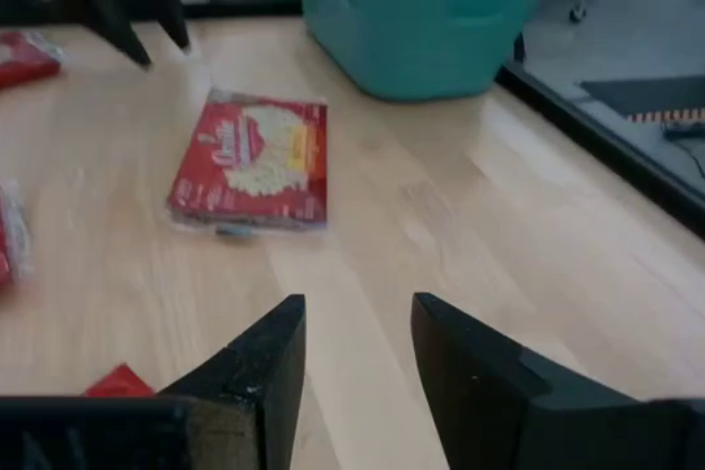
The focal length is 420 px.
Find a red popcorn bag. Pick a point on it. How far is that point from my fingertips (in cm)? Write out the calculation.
Where the fingertips would meet: pixel (357, 308), depth ~ 10.9 cm
Red popcorn bag: pixel (250, 182), depth ~ 29.3 cm
Forward = object depth - fingertip depth = 29.3 - 10.9 = 18.4 cm
Right of the fingertips ~ -5.7 cm
Down from the fingertips ~ -5.7 cm
Straight-line distance = sqrt(forward**2 + right**2 + down**2) = sqrt(18.4**2 + (-5.7)**2 + (-5.7)**2) = 20.1 cm
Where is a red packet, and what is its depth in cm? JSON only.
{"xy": [17, 58], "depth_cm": 40.0}
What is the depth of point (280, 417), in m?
0.071
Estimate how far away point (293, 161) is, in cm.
31.5
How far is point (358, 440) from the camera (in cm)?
18.7
